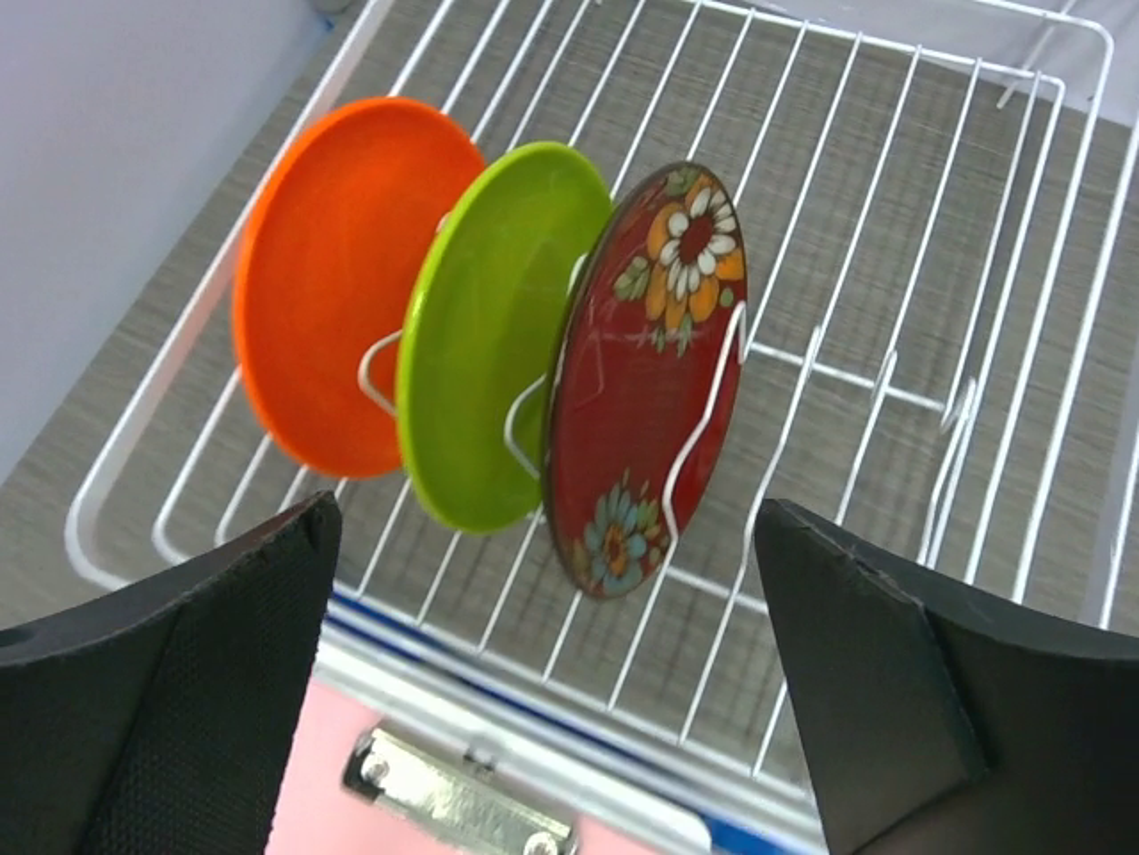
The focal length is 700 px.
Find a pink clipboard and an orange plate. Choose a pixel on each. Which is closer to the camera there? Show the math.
Pink clipboard: pixel (326, 820), depth ≈ 27.4 cm
Orange plate: pixel (353, 203), depth ≈ 24.8 cm
Comparison: 24.8 < 27.4
Closer to the camera: orange plate
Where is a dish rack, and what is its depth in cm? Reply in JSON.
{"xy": [908, 177], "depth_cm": 35.8}
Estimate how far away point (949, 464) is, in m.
0.315
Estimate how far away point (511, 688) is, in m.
0.304
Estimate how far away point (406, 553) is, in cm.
32.5
